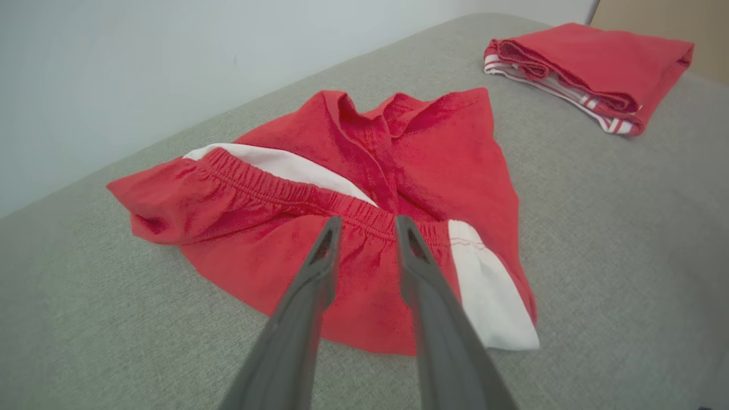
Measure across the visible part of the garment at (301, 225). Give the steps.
Actual size ≈ 27.6 cm
Edge pixels: (137, 234), (517, 215)
Apparent size = √((517 − 137)² + (234 − 215)²) = 380 px
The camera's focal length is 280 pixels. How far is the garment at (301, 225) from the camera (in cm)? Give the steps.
Distance = focal length × actual size ÷ apparent size = 280 × 27.6 ÷ 380 = 20.3 cm
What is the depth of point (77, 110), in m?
0.37
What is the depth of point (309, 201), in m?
0.20
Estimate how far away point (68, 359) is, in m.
0.16
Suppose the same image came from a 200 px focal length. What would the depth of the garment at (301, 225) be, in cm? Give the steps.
Distance = focal length × actual size ÷ apparent size = 200 × 27.6 ÷ 380 = 14.5 cm
